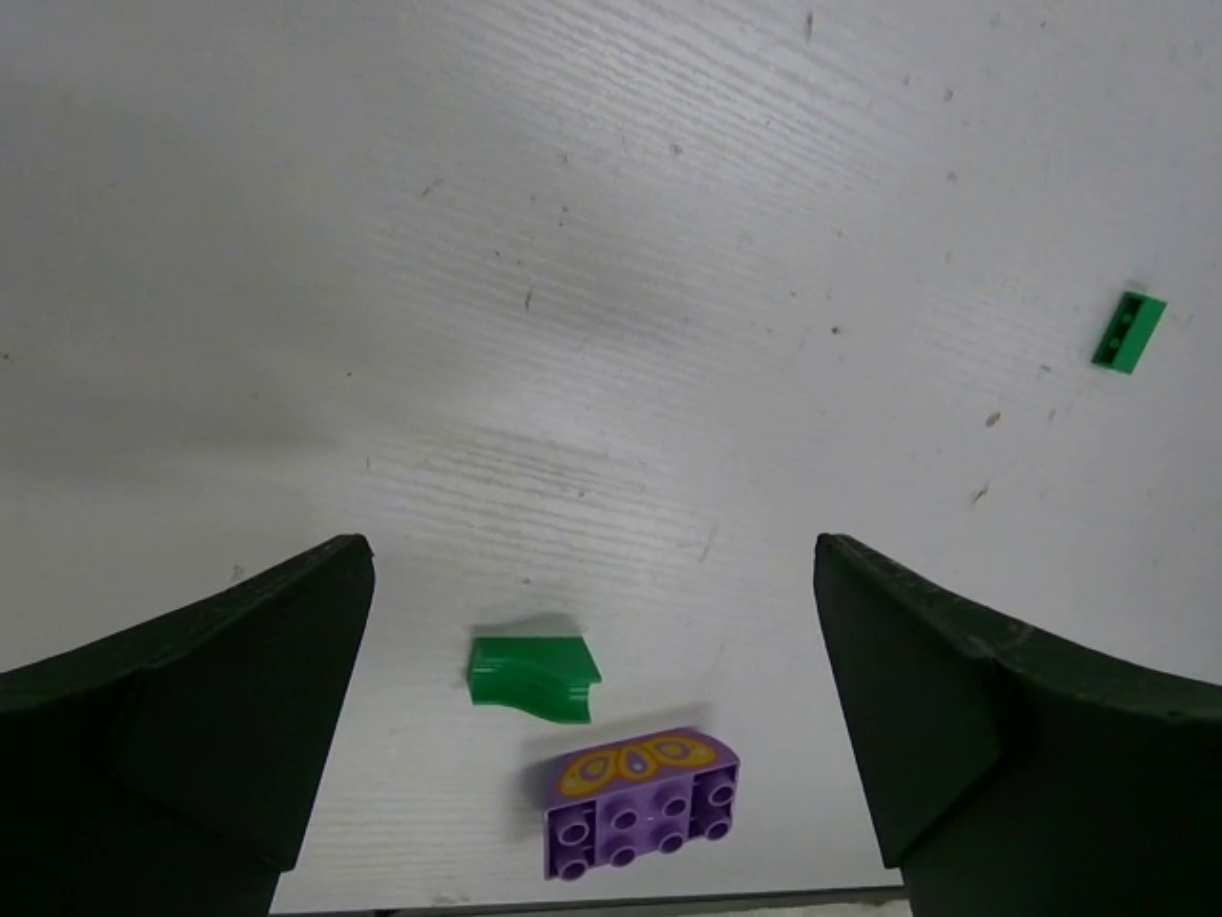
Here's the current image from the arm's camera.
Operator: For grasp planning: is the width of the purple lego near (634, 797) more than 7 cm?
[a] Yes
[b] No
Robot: b
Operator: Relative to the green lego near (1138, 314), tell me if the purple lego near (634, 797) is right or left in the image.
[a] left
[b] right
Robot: a
